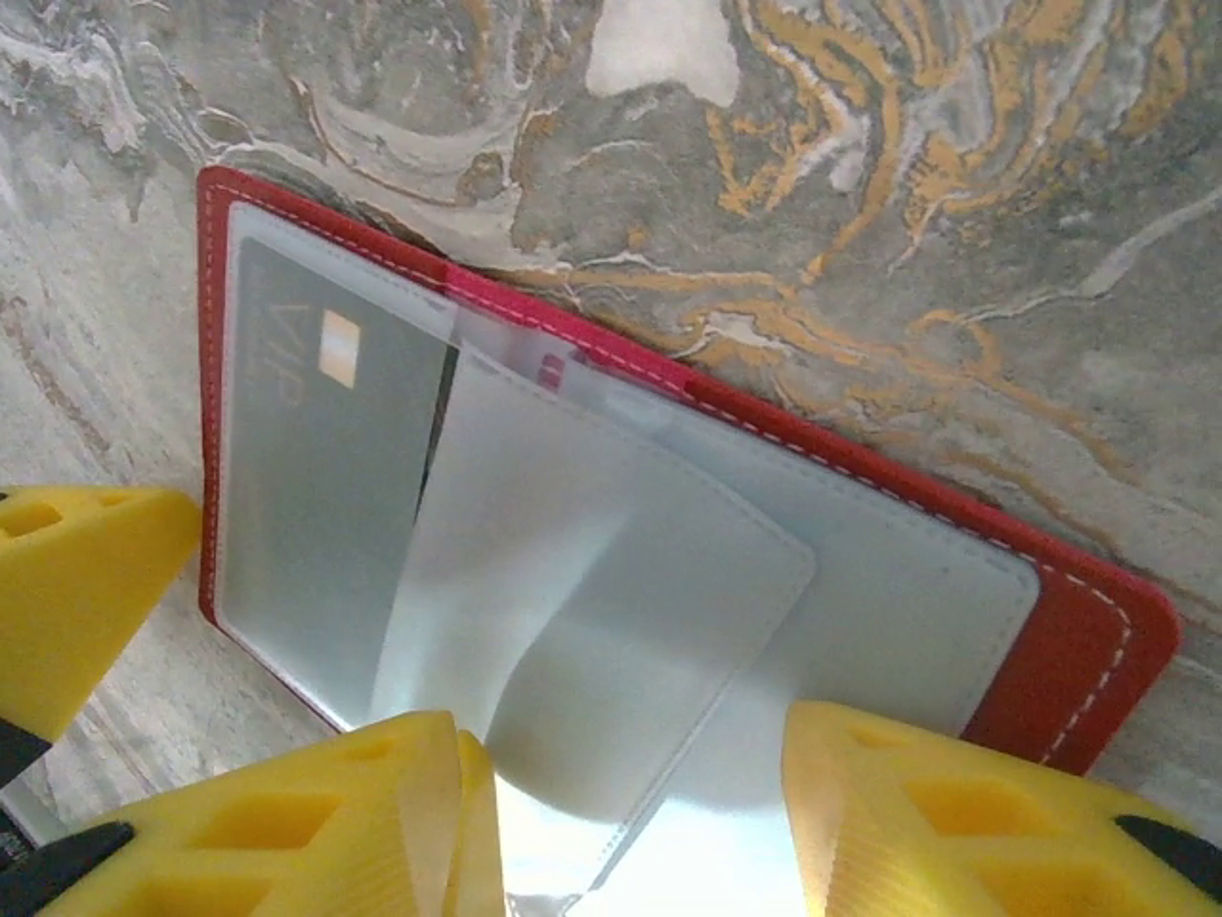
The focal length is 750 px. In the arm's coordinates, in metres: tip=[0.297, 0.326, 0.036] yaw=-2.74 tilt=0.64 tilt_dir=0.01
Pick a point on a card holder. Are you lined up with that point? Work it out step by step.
Card holder: pixel (1070, 652)
Spot straight below the gripper: (685, 686)
Error right in the picture ≈ 0.046 m
Error up in the picture ≈ 0.016 m
Picture right, in the arm's axes = (cos(yaw), sin(yaw)) = (cos(-2.74), sin(-2.74)) = (-0.920, -0.391)
Picture up, in the arm's axes = (-sin(yaw), cos(yaw)) = (0.391, -0.920)
Move = error right · picture right + error up · picture up = 0.046 · (-0.920, -0.391) + 0.016 · (0.391, -0.920) = (-0.036, -0.033) m
Target = tip + move = (0.297, 0.326) + (-0.036, -0.033) = (0.261, 0.293) m
Length of the move = √((-0.036)² + (-0.033)²) = 0.049 m
Lined up (within 0.02 m)? 0.049 ≥ 0.02, so no
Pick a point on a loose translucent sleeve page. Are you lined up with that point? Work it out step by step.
Loose translucent sleeve page: pixel (611, 591)
Spot straight below the gripper: (685, 686)
Error right in the picture ≈ -0.012 m
Error up in the picture ≈ 0.013 m
Picture right, in the arm's axes = (cos(yaw), sin(yaw)) = (cos(-2.74), sin(-2.74)) = (-0.920, -0.391)
Picture up, in the arm's axes = (-sin(yaw), cos(yaw)) = (0.391, -0.920)
Move = error right · picture right + error up · picture up = -0.012 · (-0.920, -0.391) + 0.013 · (0.391, -0.920) = (0.016, -0.007) m
Target = tip + move = (0.297, 0.326) + (0.016, -0.007) = (0.313, 0.319) m
Length of the move = √(0.016² + (-0.007)²) = 0.017 m
Lined up (within 0.02 m)? 0.017 < 0.02, so yes
